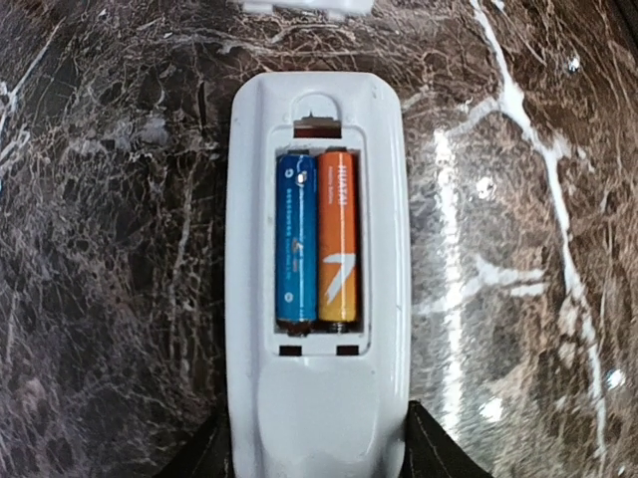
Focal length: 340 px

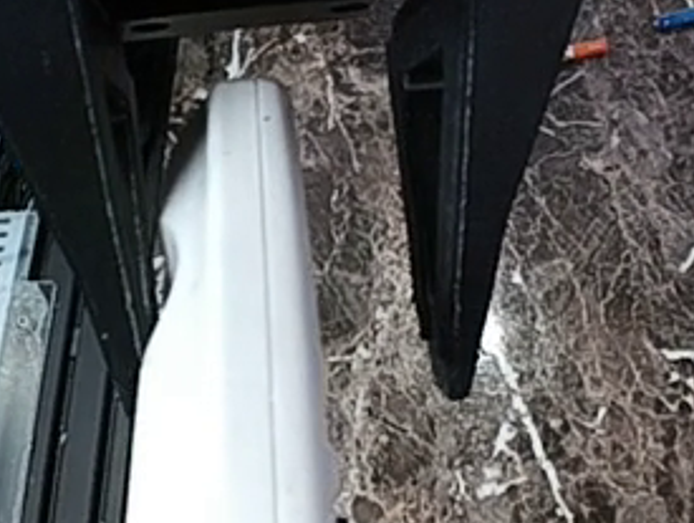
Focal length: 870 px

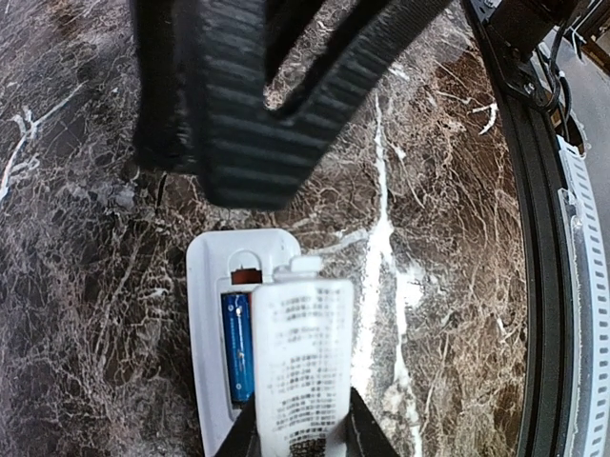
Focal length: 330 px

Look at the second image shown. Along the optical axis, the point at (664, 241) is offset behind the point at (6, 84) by 0.395 m.
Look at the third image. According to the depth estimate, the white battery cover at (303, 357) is 0.070 m from the camera.
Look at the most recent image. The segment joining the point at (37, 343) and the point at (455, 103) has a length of 0.308 m.
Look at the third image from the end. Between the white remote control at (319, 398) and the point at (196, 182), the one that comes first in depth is the white remote control at (319, 398).
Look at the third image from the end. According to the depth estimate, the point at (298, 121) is 0.087 m from the camera.
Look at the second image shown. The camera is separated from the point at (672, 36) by 0.581 m.
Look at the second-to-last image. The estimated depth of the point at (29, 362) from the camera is 0.486 m.
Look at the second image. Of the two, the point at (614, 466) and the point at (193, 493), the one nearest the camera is the point at (193, 493).
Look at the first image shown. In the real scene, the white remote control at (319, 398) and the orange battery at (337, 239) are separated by 0.039 m, point to point.
